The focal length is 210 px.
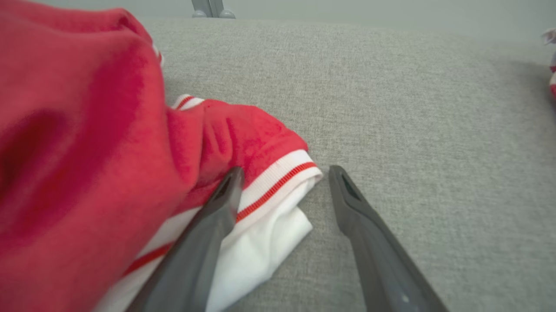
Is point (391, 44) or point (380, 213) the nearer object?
point (380, 213)

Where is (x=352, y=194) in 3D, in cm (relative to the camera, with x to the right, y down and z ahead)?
(3.1, 1.6, 8.7)

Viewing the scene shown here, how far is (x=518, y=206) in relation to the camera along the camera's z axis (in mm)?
96

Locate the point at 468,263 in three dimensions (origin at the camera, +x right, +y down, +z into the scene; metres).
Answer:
(0.076, 0.044, 0.083)

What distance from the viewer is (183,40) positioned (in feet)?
0.593

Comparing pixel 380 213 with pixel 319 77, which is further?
pixel 319 77

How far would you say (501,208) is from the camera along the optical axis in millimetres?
95

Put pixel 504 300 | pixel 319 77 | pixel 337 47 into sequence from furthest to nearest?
pixel 337 47 > pixel 319 77 > pixel 504 300

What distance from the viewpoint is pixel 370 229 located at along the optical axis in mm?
71

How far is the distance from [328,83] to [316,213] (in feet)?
0.297

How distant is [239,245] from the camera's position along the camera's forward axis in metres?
0.082

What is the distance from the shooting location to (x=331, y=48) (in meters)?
0.172

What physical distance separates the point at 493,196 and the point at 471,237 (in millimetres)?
27

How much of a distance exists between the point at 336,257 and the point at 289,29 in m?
0.191

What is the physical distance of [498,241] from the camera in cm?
8.7

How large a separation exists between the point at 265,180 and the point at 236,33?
0.506ft

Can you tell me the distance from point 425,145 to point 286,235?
9.0 cm

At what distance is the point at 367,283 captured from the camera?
0.066 meters

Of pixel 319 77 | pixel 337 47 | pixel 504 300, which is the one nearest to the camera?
pixel 504 300

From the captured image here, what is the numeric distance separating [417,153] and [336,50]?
0.343 ft

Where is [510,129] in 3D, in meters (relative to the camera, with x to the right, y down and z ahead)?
(0.139, -0.015, 0.122)

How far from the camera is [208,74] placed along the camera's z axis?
0.491 feet

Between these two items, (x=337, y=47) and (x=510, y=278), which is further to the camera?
(x=337, y=47)
